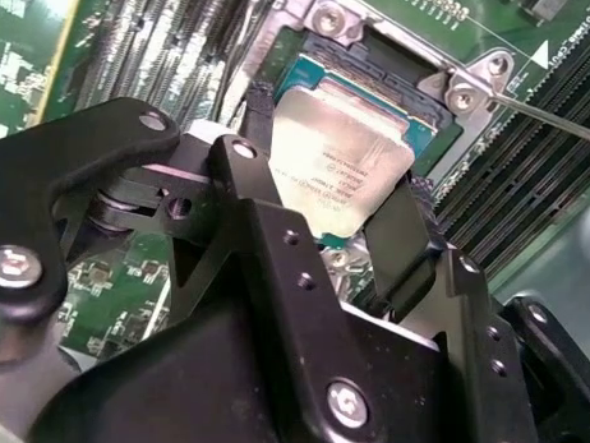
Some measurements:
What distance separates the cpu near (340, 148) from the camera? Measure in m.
approx. 0.143m
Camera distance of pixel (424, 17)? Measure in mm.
approx. 139mm
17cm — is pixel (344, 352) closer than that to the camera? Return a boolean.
true
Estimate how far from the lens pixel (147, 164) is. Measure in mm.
approx. 99mm
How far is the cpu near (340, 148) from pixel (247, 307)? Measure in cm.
approx. 7.6cm
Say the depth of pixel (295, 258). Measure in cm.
approx. 8.2cm
